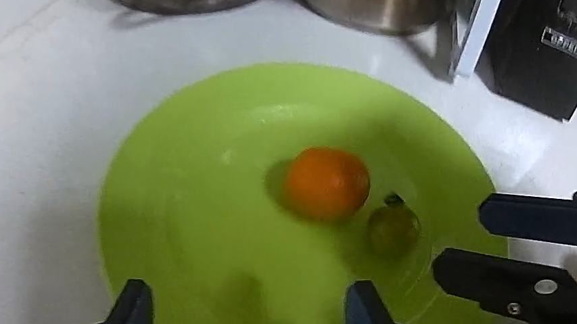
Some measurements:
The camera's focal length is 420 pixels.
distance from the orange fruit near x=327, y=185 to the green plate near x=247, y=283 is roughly 6.1 centimeters
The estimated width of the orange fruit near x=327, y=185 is 4.3 centimeters.
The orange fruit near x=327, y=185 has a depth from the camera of 20.1 centimeters.
